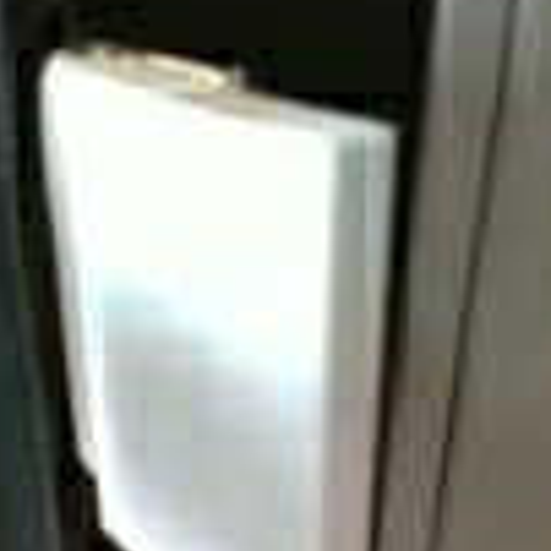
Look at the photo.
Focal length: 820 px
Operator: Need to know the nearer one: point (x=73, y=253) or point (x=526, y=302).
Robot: Point (x=73, y=253)
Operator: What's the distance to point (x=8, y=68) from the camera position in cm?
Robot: Approximately 7.3 cm
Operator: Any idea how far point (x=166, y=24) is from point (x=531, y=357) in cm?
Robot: Approximately 6.7 cm
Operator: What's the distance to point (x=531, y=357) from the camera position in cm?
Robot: Approximately 11.2 cm
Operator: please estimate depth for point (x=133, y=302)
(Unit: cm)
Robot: Approximately 6.2 cm
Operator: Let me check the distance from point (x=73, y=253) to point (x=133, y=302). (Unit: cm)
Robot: Approximately 1.3 cm
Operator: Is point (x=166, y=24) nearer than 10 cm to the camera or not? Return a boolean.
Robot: True
